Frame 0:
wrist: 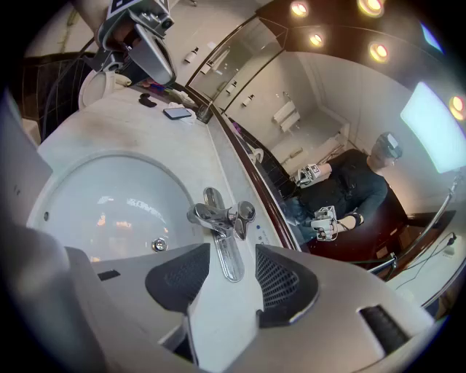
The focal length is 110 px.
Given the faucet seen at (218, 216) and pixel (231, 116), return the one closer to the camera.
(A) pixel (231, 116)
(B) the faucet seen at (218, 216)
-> B
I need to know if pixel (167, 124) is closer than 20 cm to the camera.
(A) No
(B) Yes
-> A
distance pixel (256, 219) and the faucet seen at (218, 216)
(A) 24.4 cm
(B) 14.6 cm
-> B
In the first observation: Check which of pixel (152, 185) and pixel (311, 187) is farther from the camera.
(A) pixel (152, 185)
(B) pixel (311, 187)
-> B
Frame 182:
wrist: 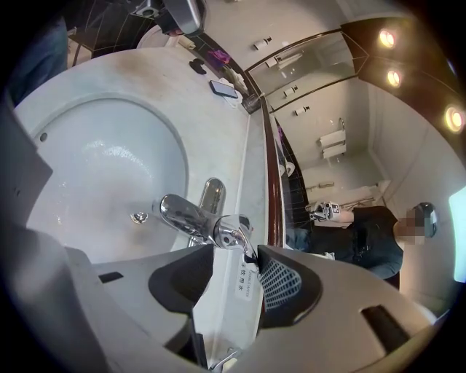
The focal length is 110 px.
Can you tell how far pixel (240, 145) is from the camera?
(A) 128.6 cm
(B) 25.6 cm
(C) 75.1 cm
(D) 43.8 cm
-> D
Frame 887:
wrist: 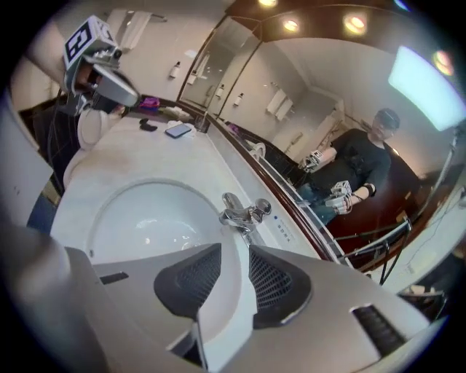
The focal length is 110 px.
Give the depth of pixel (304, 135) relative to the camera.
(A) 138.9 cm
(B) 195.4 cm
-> A
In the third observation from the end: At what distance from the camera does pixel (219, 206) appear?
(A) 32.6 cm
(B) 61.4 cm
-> A
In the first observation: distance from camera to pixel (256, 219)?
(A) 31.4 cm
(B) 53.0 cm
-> A
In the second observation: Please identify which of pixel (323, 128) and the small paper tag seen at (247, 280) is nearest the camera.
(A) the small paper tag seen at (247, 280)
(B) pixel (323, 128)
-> A
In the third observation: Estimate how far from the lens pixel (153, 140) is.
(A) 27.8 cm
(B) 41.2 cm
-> B
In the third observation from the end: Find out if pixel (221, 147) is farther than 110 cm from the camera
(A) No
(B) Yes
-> A
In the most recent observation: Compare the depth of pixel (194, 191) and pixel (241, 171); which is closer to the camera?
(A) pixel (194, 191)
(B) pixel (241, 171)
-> A
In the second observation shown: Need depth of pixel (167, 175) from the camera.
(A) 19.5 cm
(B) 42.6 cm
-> A
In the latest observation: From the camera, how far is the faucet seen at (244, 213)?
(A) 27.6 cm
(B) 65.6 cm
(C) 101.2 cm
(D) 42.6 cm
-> A
